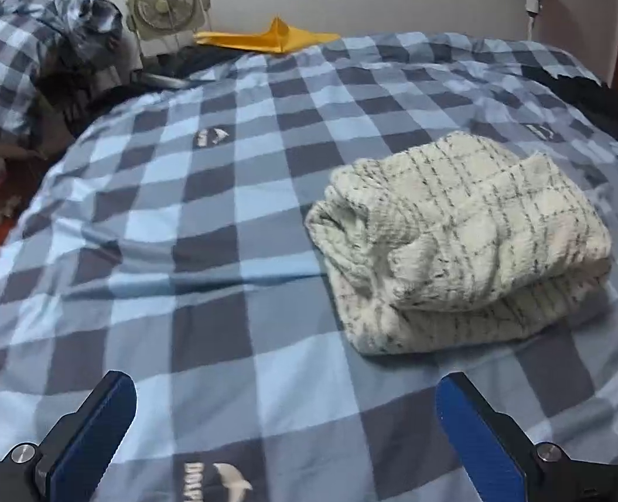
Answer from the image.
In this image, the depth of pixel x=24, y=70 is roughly 89.2 cm.
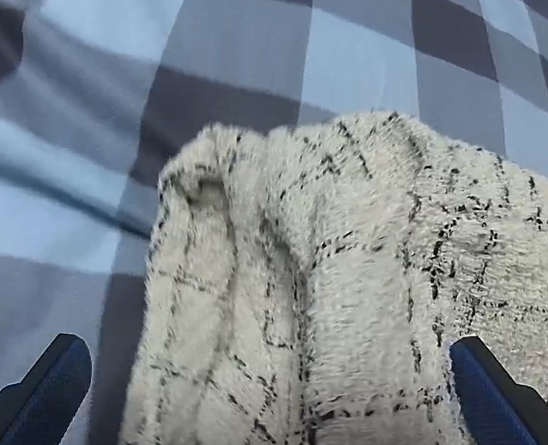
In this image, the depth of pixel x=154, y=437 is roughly 13.5 cm.
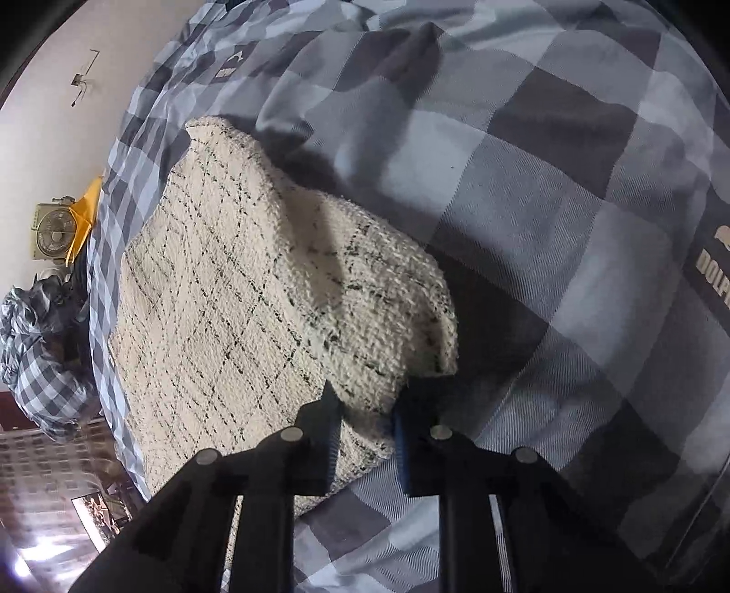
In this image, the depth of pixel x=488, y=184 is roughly 10.7 cm.
